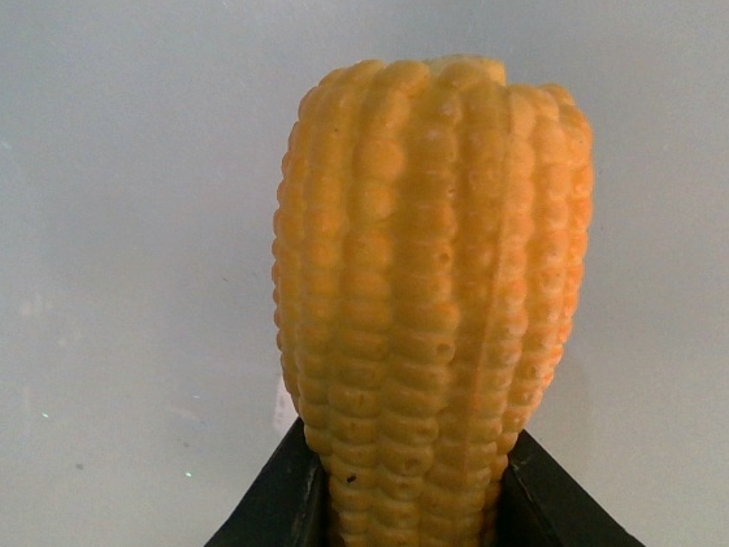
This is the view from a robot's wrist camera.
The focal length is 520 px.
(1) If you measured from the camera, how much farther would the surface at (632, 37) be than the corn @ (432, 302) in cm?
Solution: Just about 10 centimetres.
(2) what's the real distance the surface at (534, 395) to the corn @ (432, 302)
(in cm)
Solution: Best guess: 2 centimetres.
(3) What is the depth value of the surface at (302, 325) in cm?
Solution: Roughly 7 centimetres.
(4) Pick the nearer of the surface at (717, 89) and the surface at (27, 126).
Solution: It looks like the surface at (717, 89) is nearer.
